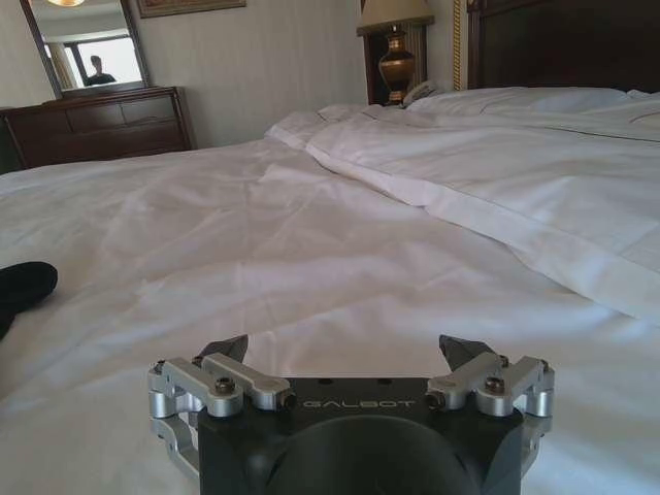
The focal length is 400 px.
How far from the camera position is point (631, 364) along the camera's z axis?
25.6cm

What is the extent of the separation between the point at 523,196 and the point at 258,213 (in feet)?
1.449

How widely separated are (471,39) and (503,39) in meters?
0.198

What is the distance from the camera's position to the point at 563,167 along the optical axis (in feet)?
1.297

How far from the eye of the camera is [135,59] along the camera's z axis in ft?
10.205

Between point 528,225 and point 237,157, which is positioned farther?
point 237,157

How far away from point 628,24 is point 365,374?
1433 mm

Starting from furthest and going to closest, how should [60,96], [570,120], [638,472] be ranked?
[60,96] > [570,120] > [638,472]

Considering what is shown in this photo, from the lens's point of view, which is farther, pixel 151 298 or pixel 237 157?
pixel 237 157

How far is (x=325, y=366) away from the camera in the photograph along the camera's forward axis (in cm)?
31.0

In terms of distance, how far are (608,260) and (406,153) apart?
1.381ft

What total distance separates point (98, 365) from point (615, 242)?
43.4cm

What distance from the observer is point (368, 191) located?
67.3 centimetres

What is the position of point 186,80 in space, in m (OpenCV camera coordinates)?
(-1.132, -1.387, 3.271)

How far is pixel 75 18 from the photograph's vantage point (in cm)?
293.5

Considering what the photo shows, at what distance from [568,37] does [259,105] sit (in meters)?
2.560

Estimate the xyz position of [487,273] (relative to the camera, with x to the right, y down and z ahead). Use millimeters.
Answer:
(146, 21, 362)

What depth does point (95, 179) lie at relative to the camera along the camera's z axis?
1135 millimetres

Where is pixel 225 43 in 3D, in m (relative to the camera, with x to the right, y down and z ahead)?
(-0.804, -1.672, 3.234)

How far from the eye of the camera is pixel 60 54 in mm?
2995

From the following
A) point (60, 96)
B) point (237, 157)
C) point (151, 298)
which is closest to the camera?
point (151, 298)

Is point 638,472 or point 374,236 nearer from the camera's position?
point 638,472

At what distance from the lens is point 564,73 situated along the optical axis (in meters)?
1.425
